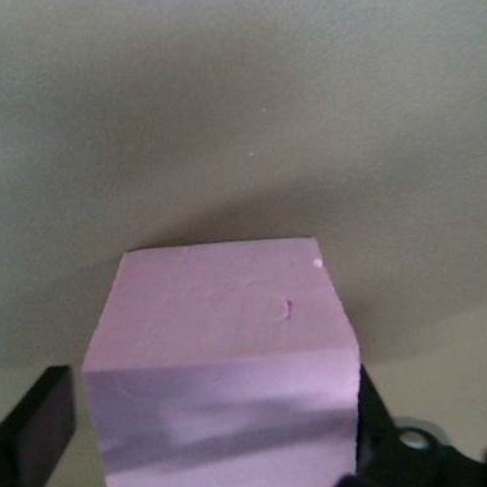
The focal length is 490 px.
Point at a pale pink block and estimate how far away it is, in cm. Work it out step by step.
Pixel: (224, 319)
Edges: (82, 367), (359, 367)
Size in the image = 359 - 82 = 277 px
Real size ≈ 6.1 cm
Depth = focal length · real size / size in the image = 490 · 6.1 / 277 = 10.8 cm
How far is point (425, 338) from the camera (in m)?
0.177
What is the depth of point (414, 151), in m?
0.152
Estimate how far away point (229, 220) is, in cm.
15.8
